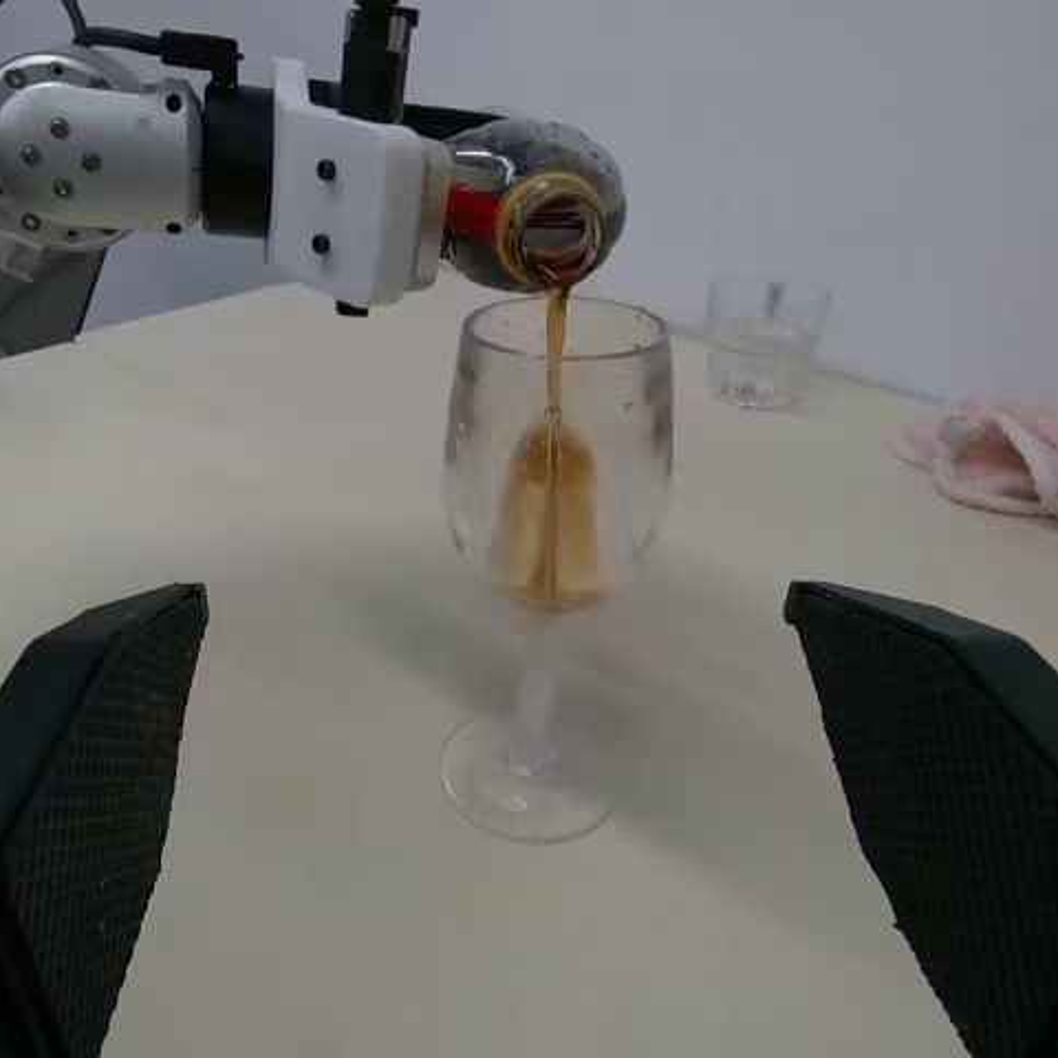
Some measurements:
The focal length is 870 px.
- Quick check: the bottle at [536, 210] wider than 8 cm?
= no
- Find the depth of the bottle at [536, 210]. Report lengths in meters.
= 0.241
